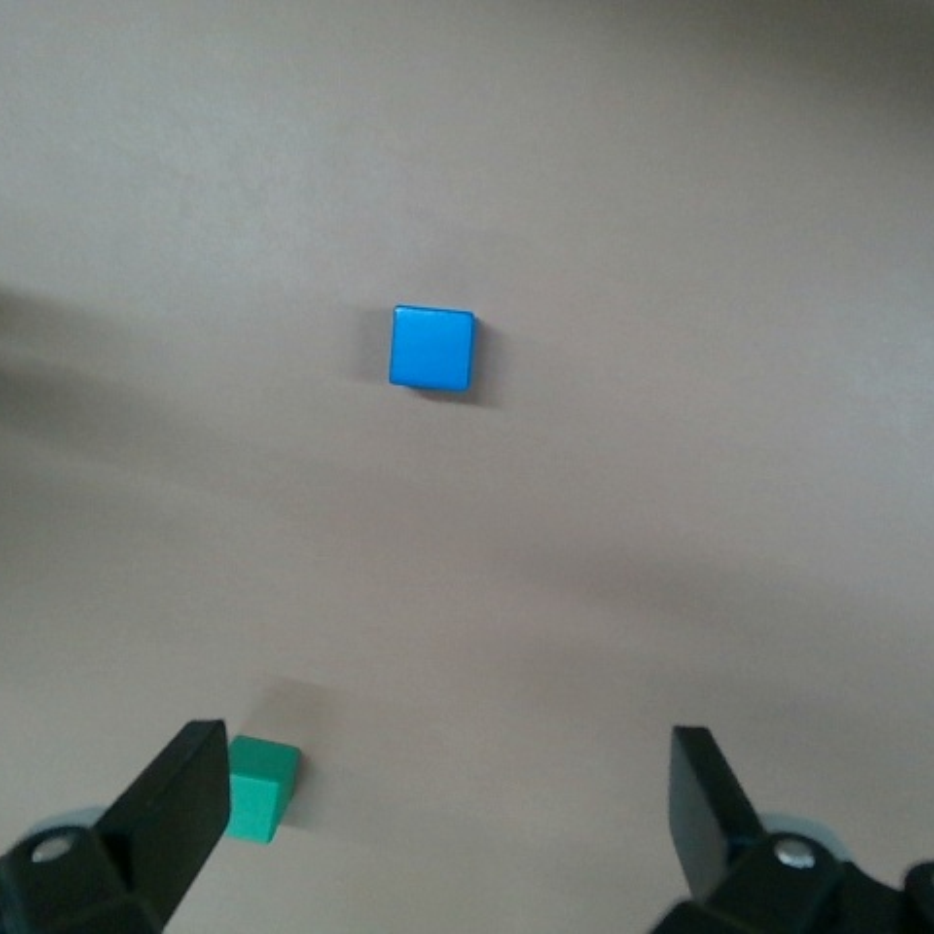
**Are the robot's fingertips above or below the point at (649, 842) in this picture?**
Above.

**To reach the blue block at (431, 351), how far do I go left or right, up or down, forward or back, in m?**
0.034 m left / 0.098 m up / 0.323 m forward.

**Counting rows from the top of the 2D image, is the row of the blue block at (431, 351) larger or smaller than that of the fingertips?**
Smaller.

